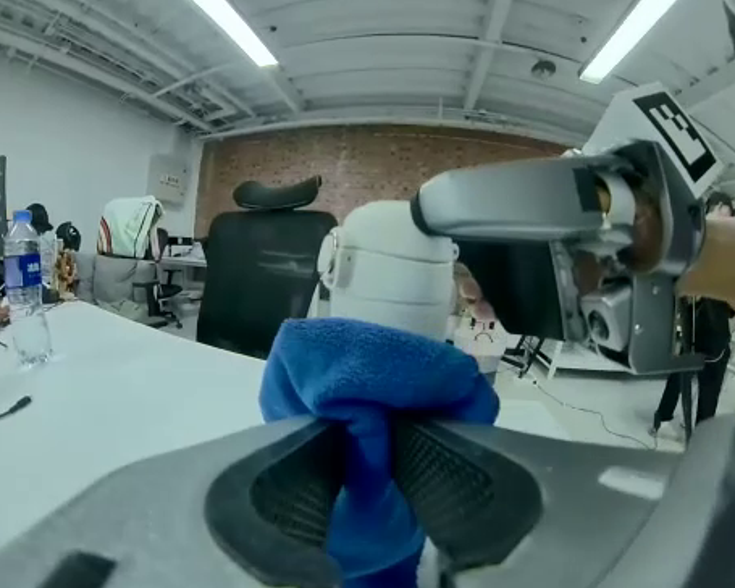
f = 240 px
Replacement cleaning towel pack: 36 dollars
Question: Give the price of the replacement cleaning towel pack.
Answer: 36 dollars

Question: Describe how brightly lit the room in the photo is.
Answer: Brightly lit

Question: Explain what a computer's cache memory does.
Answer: It keeps frequently used data close at hand so the processor can get it faster.

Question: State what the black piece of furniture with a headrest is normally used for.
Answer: Sitting on

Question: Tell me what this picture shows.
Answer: A gripper holds a bunched blue cloth against a white rounded object beside a white table, with another gripper, office chairs and a brick wall in view.

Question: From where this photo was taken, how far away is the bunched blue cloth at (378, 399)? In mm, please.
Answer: roughly 80 mm

